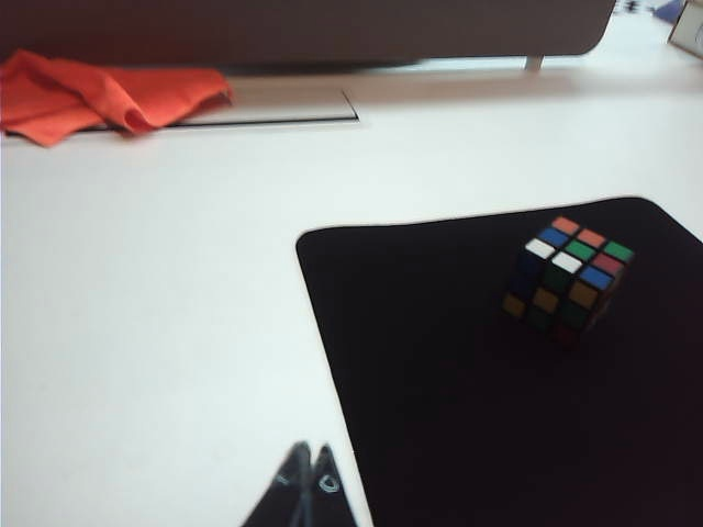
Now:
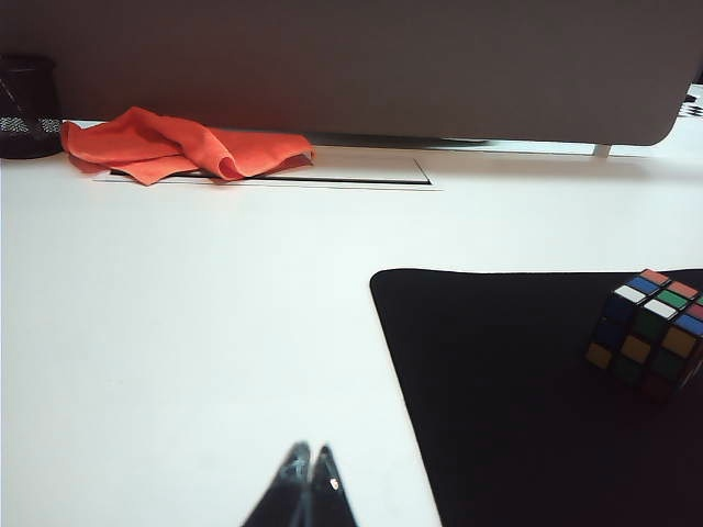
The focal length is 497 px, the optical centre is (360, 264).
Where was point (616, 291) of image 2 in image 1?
[527, 247]
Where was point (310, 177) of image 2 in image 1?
[228, 120]
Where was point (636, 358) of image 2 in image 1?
[546, 308]
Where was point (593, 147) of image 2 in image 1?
[525, 60]
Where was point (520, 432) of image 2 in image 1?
[438, 391]
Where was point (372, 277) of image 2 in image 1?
[298, 241]
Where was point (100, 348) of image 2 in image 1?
[15, 351]
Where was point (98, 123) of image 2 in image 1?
out of view
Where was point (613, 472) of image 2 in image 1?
[521, 422]
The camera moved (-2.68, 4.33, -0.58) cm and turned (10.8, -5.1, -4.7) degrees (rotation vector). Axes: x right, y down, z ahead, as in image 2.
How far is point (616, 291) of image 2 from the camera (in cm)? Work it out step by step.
Match in image 1: (527, 247)
Lens distortion: small
Corrected for the turn = (527, 247) rotated by (-10.8, 5.1, 4.7) degrees = (578, 359)
Parallax in y = 359 - 291 = 68 px
Pixels from centre = 359 - 264 = 95 px
Depth = (focal length · move down - pixels from centre · move ahead) / parallax = (497 · 4.33 - 95 · (-0.58)) / 68 = (2152.01 - (-55.1)) / 68 = 2207.11 / 68 = 32.5 cm
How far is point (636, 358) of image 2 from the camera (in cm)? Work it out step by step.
Match in image 1: (546, 308)
Lens distortion: small
Corrected for the turn = (546, 308) rotated by (-10.8, 5.1, 4.7) degrees = (598, 427)
Parallax in y = 427 - 358 = 69 px
Pixels from centre = 427 - 264 = 163 px
Depth = (focal length · move down - pixels from centre · move ahead) / parallax = (497 · 4.33 - 163 · (-0.58)) / 69 = (2152.01 - (-94.54)) / 69 = 2246.55 / 69 = 32.6 cm
